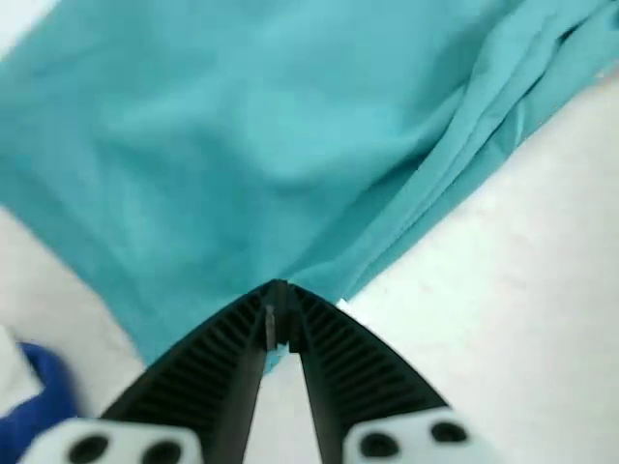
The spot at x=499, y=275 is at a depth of 6 inches.
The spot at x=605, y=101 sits 6 inches from the camera.
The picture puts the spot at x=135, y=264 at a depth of 6 inches.
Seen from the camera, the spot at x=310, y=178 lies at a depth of 6 inches.
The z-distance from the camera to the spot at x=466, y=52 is 6 inches.
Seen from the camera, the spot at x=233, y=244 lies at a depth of 6 inches.
